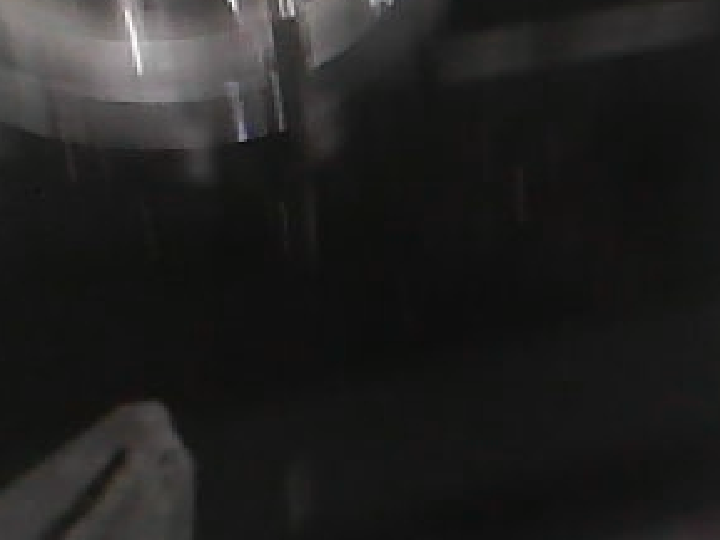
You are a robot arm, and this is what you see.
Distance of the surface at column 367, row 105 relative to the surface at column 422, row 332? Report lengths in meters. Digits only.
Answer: 0.069
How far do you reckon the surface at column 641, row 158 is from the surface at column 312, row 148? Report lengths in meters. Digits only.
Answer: 0.090
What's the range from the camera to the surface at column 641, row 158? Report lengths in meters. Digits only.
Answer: 0.330
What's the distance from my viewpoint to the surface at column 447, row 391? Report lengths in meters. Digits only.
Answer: 0.299
